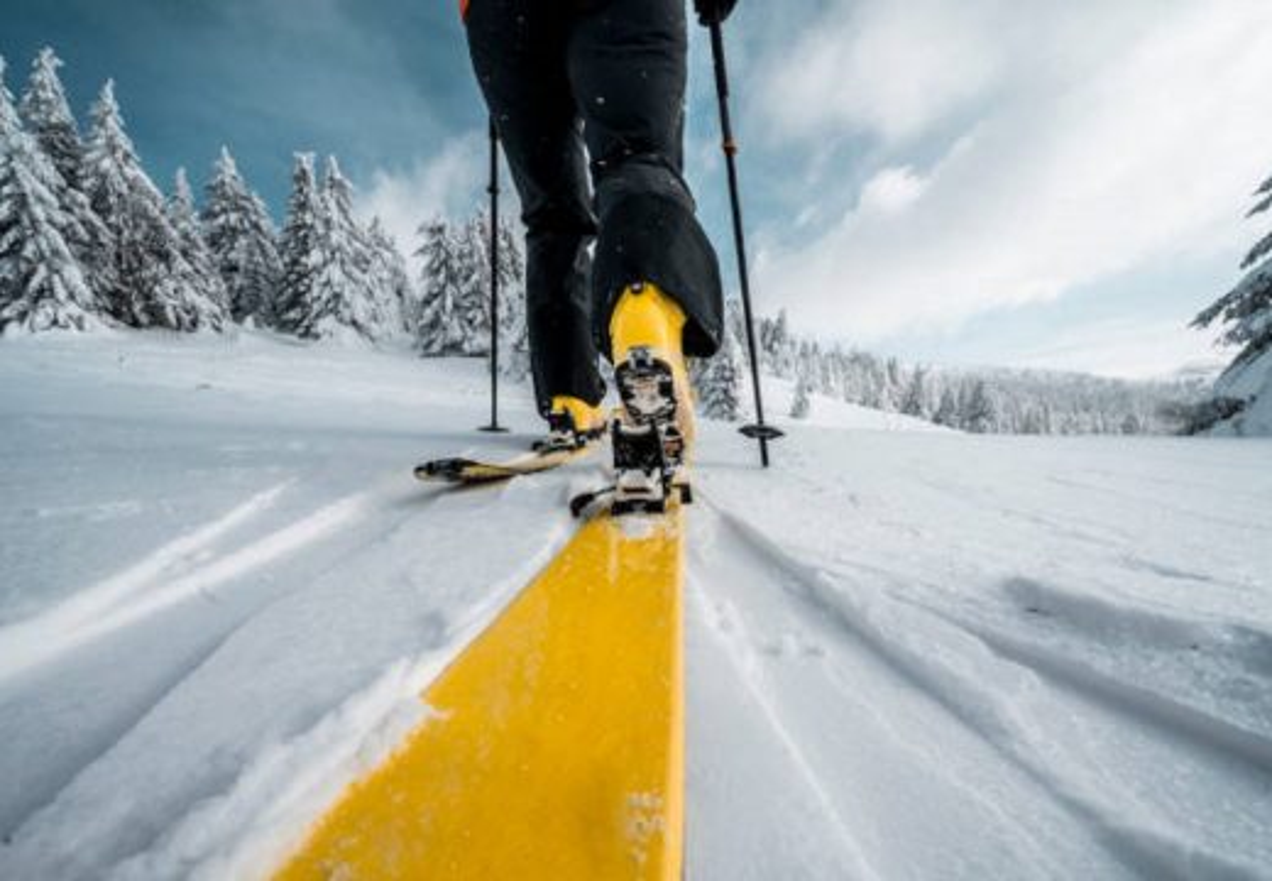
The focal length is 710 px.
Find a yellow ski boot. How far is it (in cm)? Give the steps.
Location: (649, 400)
Edges: (649, 285), (651, 510)
Span in pixels = √((651 - 649)² + (510 - 285)²) = 225 px
Real span ≈ 35.0 cm
Distance = focal length · real span / span in pixels = 710 · 35.0 / 225 = 110.4 cm
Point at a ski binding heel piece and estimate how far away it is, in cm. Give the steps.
Location: (647, 387)
Edges: (634, 348), (656, 422)
Span in pixels = √((656 - 634)² + (422 - 348)²) = 77 px
Real span ≈ 11.7 cm
Distance = focal length · real span / span in pixels = 710 · 11.7 / 77 = 107.9 cm
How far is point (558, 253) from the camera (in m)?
1.685
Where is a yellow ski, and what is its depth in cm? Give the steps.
Location: (497, 468)
Edges: (417, 475), (590, 451)
Span in pixels = √((590 - 417)² + (475 - 451)²) = 175 px
Real span ≈ 32.0 cm
Distance = focal length · real span / span in pixels = 710 · 32.0 / 175 = 129.8 cm
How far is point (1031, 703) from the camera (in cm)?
66.6
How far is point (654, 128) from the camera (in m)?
1.204
